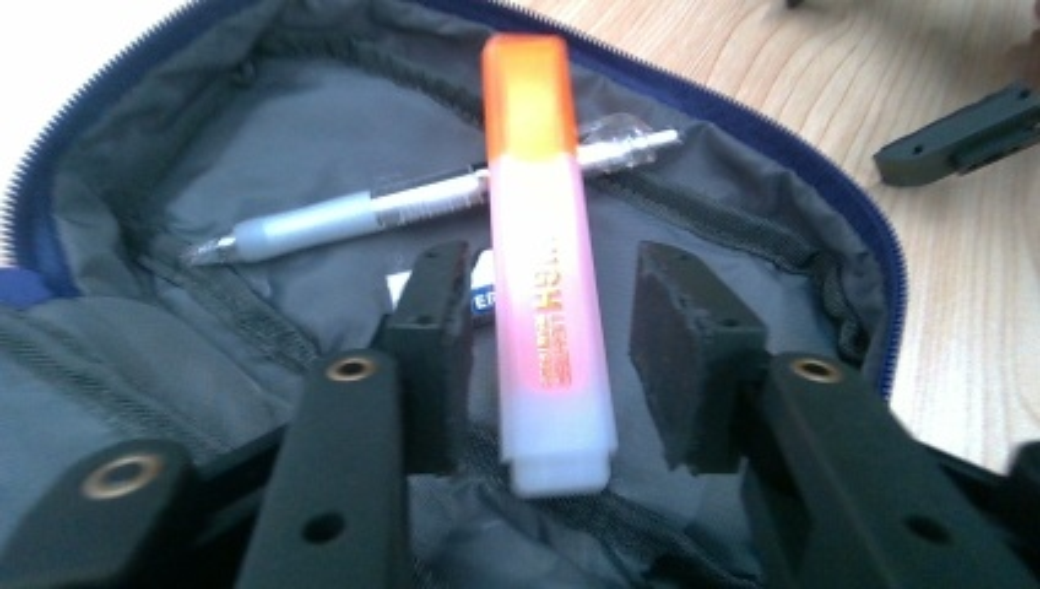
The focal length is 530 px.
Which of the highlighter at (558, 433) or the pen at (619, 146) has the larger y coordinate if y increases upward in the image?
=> the pen
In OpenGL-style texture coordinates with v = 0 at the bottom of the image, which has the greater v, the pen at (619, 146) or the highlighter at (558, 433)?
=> the pen
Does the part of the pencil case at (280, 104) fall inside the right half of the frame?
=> no
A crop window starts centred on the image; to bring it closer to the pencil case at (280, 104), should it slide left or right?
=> left
